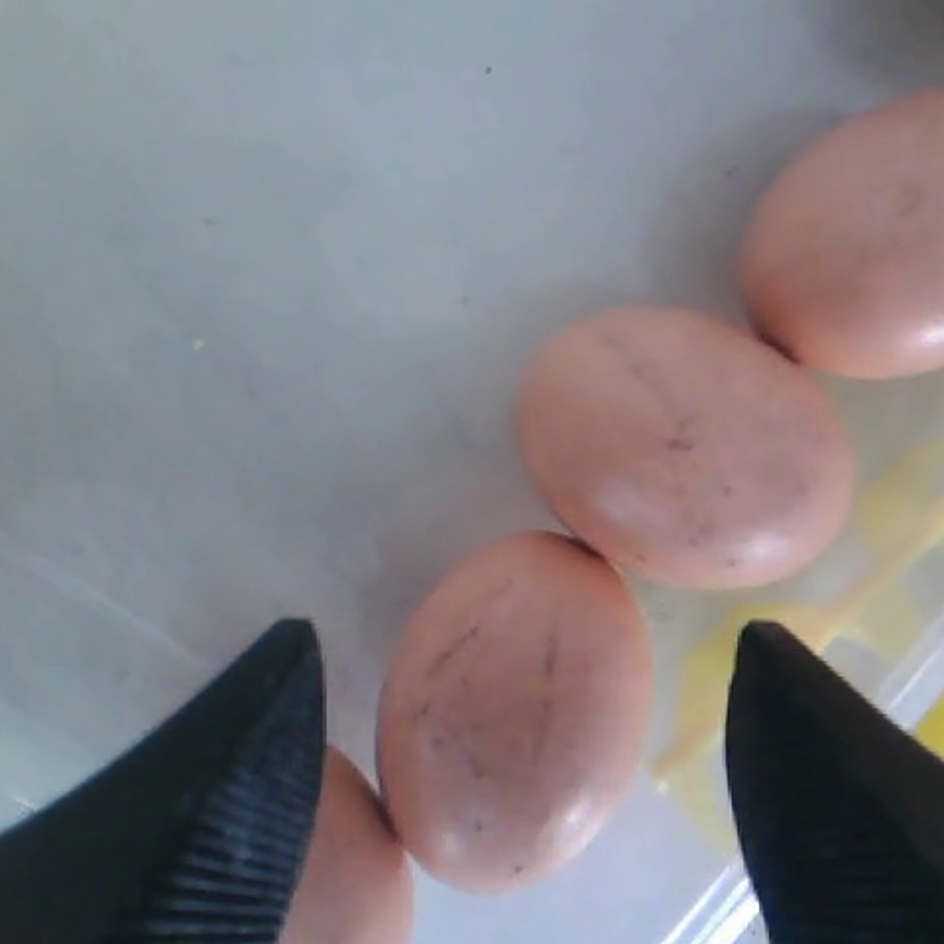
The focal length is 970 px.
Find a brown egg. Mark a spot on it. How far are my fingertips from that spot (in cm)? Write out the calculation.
Where the fingertips would meet: pixel (533, 687), depth ≈ 12.0 cm
Brown egg: pixel (516, 689), depth ≈ 14.0 cm
Ahead = object depth - fingertip depth = 14.0 - 12.0 = 2.0 cm
Right of the fingertips ≈ -0.3 cm
Down from the fingertips ≈ 0.5 cm
Total distance = √(ahead² + right² + down²) = √(2.0² + (-0.3)² + 0.5²) = 2.1 cm
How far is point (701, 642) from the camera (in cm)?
19.5
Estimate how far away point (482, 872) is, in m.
0.144
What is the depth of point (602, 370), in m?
0.142
